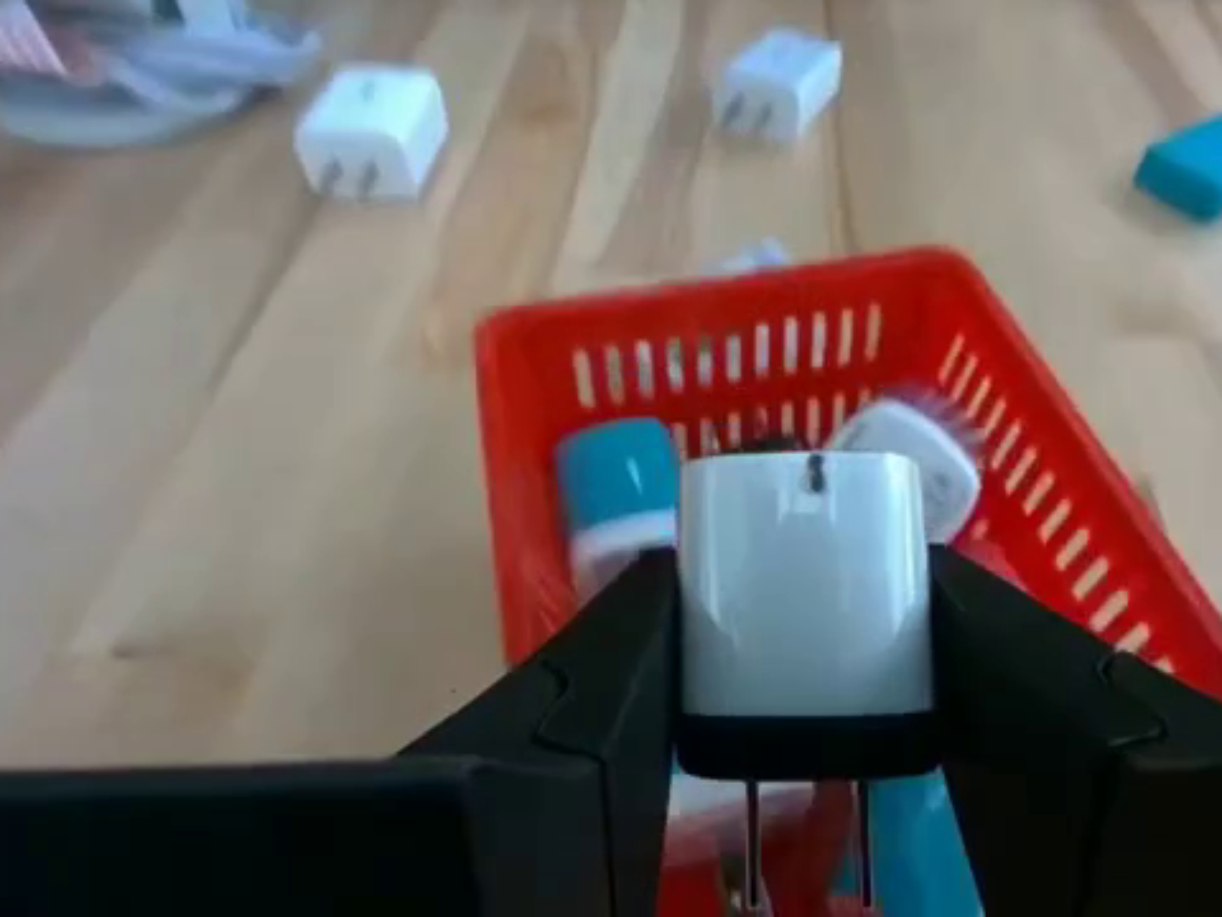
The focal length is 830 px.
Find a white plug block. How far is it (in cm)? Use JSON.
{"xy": [370, 138], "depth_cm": 27.9}
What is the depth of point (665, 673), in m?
0.085
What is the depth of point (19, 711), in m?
0.176
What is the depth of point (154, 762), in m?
0.171
